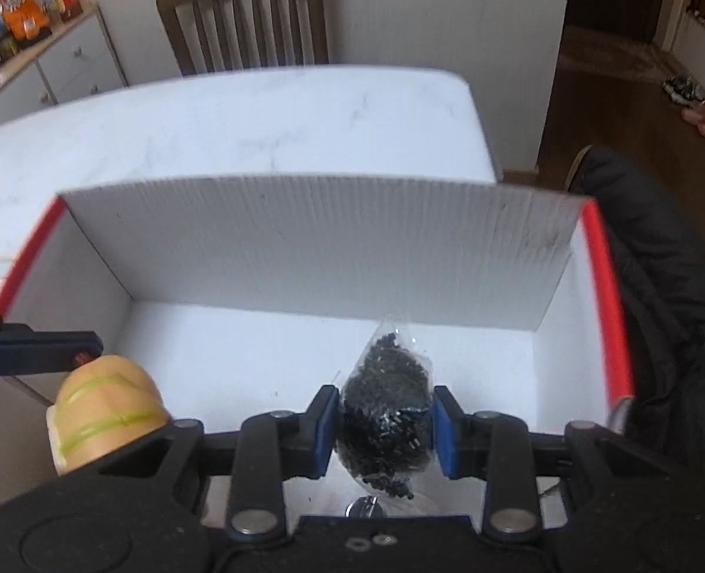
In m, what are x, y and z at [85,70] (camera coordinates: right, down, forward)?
(-0.777, -0.614, 0.976)

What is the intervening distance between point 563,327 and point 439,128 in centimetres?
25.0

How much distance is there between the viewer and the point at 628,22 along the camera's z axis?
6.435ft

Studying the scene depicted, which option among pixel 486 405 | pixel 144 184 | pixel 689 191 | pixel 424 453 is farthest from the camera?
pixel 689 191

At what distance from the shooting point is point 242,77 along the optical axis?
47.9 cm

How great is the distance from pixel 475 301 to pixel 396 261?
0.051 m

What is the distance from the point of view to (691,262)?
214 mm

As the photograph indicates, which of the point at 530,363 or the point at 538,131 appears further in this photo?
the point at 538,131

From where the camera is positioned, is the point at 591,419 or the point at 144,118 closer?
the point at 591,419

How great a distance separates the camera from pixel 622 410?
11.5 cm

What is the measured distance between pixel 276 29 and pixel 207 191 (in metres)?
1.029

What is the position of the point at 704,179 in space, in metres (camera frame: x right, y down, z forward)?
(1.433, -0.452, 1.337)

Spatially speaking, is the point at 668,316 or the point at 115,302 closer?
the point at 668,316

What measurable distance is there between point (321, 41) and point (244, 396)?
100.5cm

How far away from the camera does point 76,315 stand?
9.14 inches

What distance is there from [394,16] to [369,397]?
3.619 ft

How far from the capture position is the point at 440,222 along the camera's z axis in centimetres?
19.0

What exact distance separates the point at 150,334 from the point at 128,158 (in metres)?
0.240

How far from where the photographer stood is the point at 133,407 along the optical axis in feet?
0.413

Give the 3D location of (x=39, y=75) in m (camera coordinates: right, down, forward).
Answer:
(-0.809, -0.532, 0.806)

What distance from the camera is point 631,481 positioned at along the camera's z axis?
0.058 meters

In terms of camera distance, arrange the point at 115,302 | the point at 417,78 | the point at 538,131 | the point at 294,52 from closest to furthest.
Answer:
the point at 115,302 < the point at 417,78 < the point at 294,52 < the point at 538,131

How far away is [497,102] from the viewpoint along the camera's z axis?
1.133m
